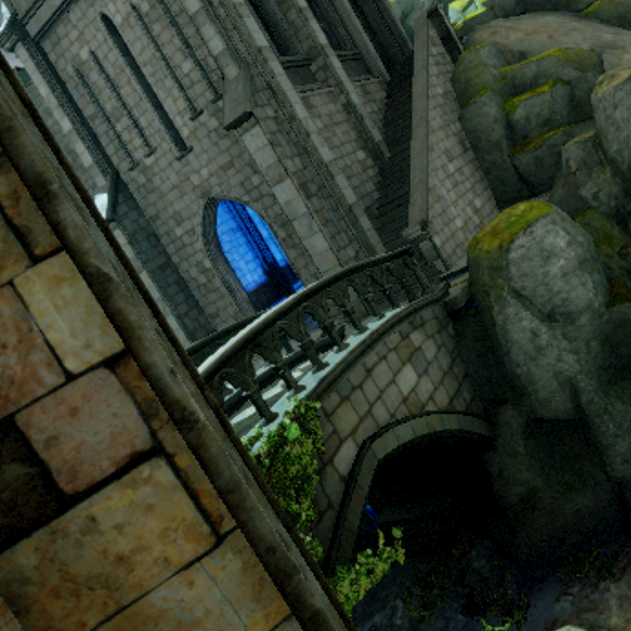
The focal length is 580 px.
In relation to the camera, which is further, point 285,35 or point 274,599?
point 285,35

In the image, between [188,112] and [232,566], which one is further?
[188,112]

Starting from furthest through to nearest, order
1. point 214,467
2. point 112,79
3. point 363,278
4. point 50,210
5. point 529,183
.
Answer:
point 112,79 > point 529,183 > point 363,278 > point 214,467 > point 50,210

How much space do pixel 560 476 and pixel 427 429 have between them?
3486 millimetres

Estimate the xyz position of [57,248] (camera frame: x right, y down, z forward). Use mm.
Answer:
(-1020, -293, 2519)

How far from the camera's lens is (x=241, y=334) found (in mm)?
8456

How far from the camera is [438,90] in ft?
57.3

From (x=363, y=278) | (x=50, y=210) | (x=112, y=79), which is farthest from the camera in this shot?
(x=112, y=79)

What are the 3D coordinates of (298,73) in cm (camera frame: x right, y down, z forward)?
(-49, -734, 1699)

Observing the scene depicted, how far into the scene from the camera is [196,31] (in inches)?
613

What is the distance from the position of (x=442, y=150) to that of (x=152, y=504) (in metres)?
15.2

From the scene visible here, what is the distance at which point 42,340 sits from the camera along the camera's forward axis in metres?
2.55

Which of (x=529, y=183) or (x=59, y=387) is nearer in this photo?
(x=59, y=387)

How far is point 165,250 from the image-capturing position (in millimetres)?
19829

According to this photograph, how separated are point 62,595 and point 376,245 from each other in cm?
1358

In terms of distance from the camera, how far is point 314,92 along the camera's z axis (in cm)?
1669

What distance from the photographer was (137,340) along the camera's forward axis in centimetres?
254

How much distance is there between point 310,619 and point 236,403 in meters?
9.15

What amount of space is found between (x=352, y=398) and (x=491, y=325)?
3631 millimetres

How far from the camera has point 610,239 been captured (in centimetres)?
1174

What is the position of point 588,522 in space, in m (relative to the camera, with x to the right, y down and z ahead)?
(5.64, 4.18, 12.00)

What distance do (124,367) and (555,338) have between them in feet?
33.0

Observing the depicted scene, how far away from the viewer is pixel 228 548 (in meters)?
2.71
